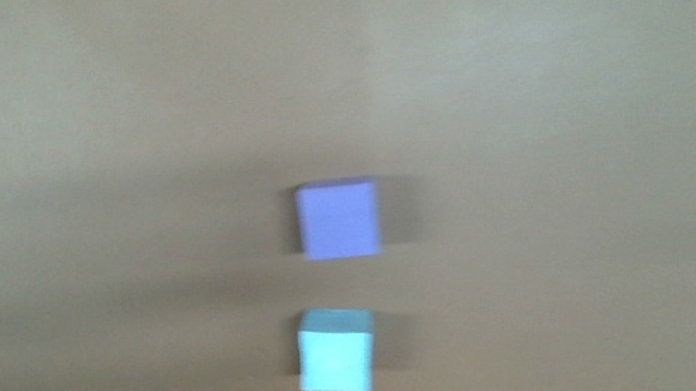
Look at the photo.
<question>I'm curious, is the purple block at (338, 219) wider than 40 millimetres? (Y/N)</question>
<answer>Y</answer>
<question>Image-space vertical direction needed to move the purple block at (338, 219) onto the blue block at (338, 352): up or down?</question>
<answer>down</answer>
